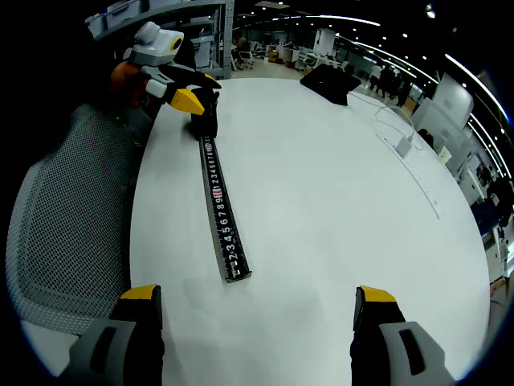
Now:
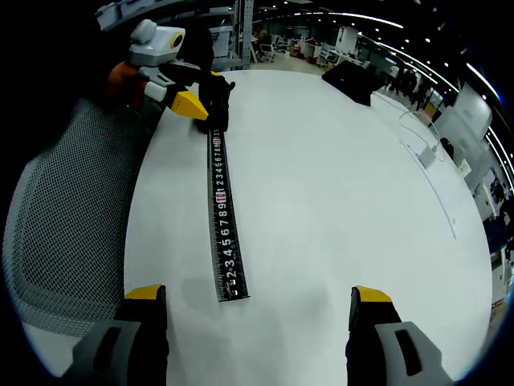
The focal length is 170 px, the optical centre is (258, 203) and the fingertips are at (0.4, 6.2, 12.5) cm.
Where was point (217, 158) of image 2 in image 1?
[210, 161]
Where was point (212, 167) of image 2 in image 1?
[207, 169]
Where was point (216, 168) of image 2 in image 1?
[210, 169]
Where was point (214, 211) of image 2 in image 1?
[212, 204]
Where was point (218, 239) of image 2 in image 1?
[219, 228]
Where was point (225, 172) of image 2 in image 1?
[219, 172]
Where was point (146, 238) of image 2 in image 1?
[148, 241]
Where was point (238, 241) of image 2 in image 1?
[237, 229]
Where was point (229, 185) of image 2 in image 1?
[224, 183]
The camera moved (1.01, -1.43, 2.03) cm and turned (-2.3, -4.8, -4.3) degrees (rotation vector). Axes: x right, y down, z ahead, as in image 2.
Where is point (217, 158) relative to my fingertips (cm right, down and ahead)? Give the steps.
In image 1: (210, 161)
Lens distortion: small
Corrected for the turn = (210, 161) rotated by (2.3, 4.8, 4.3) degrees = (228, 152)
Parallax in x = 228 - 217 = 11 px
Pixels from centre = 228 - 258 = -30 px
Depth = (focal length * move right - pixels from centre * move ahead) / parallax = (170 * 1.01 - (-30) * 2.03) / 11 = (171.7 - (-60.9)) / 11 = 232.6 / 11 = 21.1 cm
Right of the camera: about -5.4 cm
Down from the camera: about -5.9 cm
From the fingertips = (right, down, depth) - fingertips = (-5.4, -5.9, 21.1) - (0.4, 6.2, 12.5) = (-5.8, -12.1, 8.6) cm
If I closed now, would that point be between the fingertips? no
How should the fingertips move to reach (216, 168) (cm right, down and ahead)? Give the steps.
In image 1: (210, 169)
Lens distortion: small
Corrected for the turn = (210, 169) rotated by (2.3, 4.8, 4.3) degrees = (228, 160)
Parallax in x = 228 - 216 = 12 px
Pixels from centre = 228 - 258 = -30 px
Depth = (focal length * move right - pixels from centre * move ahead) / parallax = (170 * 1.01 - (-30) * 2.03) / 12 = (171.7 - (-60.9)) / 12 = 232.6 / 12 = 19.4 cm
Right of the camera: about -5.0 cm
Down from the camera: about -4.2 cm
From the fingertips = (right, down, depth) - fingertips = (-5.0, -4.2, 19.4) - (0.4, 6.2, 12.5) = (-5.4, -10.4, 6.9) cm
If I closed now, would that point be between the fingertips? no
